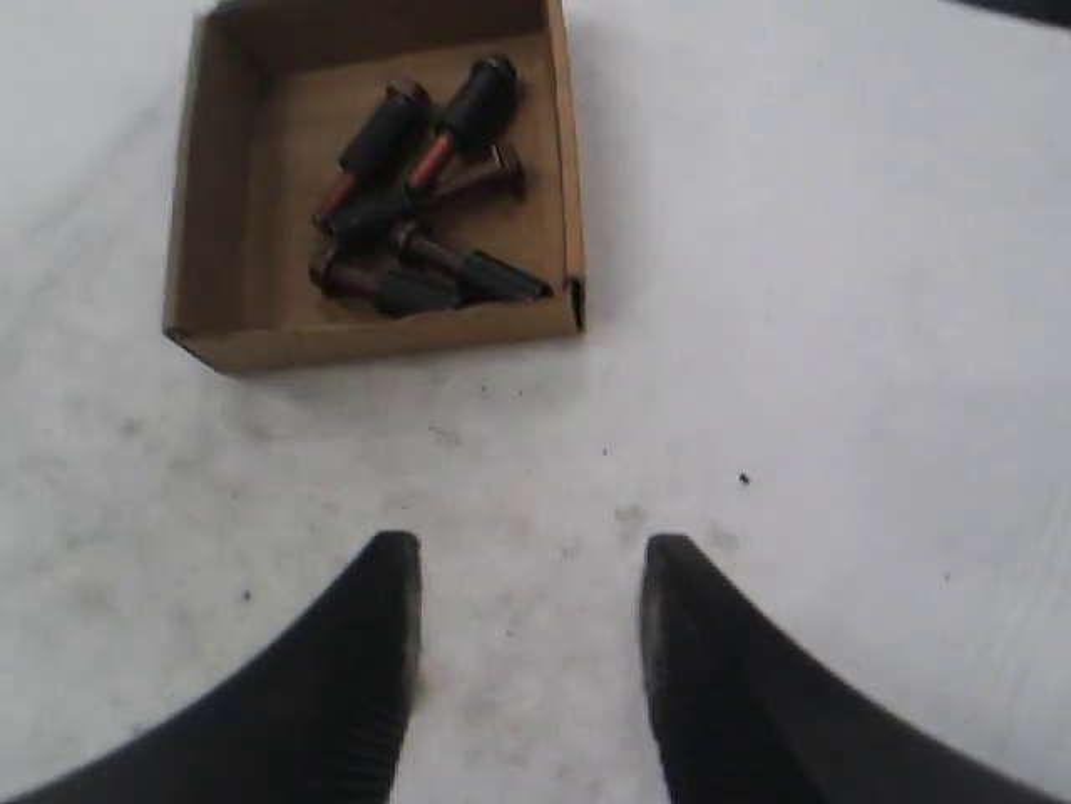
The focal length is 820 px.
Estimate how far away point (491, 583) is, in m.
0.288
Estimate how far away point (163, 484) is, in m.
0.321
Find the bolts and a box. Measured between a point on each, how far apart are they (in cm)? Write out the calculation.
Bolts: at (410, 191), depth ≈ 32.6 cm
Box: at (203, 252), depth ≈ 32.2 cm
Gap in the image plane ≈ 8.3 cm
Depth gap = 32.6 - 32.2 = 0.4 cm
Straight-line distance = √(gap in the image plane² + depth gap²) = √(8.3² + 0.4²) = 8.3 cm
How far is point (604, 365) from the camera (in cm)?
30.9
